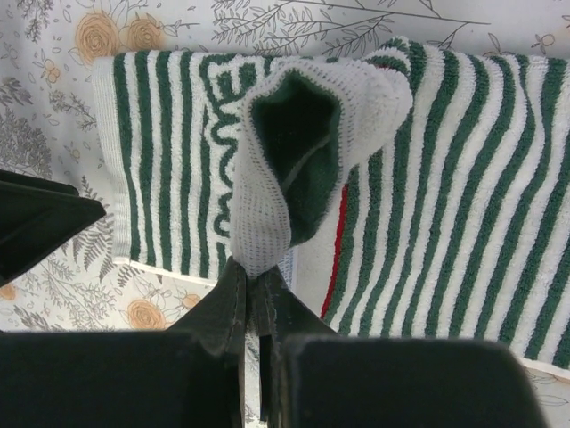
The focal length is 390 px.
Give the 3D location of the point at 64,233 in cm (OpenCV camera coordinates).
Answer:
(-15.0, 1.3, 25.1)

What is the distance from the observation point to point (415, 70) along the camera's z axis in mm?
226

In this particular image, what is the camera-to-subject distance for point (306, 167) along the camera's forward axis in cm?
13.1

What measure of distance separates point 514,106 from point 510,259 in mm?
92

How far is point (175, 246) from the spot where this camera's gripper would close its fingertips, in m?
0.173

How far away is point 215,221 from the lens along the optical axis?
287 millimetres

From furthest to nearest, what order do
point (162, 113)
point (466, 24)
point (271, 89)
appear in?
point (162, 113), point (466, 24), point (271, 89)

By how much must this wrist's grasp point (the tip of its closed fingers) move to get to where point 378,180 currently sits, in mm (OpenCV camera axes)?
(71, -40, 102)

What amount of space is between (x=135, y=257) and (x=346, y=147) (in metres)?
0.247

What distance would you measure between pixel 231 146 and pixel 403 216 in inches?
4.92

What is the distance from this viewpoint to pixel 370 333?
0.283 meters

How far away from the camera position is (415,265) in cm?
26.5

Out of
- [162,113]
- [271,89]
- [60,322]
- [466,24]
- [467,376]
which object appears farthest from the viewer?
[60,322]

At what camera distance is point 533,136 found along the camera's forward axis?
0.737 ft

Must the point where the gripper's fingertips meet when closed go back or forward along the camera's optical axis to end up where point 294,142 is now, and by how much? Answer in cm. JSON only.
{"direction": "back", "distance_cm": 2.4}

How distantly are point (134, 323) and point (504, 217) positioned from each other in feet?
1.035

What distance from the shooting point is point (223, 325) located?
3.15 inches

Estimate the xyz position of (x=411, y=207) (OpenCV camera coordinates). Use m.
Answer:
(0.080, -0.004, 0.253)

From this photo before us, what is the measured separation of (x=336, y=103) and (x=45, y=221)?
0.216 metres

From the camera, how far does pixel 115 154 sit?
290 millimetres

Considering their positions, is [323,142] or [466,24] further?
[466,24]

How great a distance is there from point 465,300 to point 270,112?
208 millimetres

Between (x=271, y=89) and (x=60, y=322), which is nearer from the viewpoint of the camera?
(x=271, y=89)

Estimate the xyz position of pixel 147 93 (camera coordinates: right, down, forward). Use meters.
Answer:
(-0.099, -0.086, 0.270)

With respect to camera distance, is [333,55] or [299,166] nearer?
[299,166]

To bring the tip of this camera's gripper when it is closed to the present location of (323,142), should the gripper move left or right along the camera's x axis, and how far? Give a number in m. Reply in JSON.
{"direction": "right", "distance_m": 0.024}

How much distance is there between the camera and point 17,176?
0.233 metres
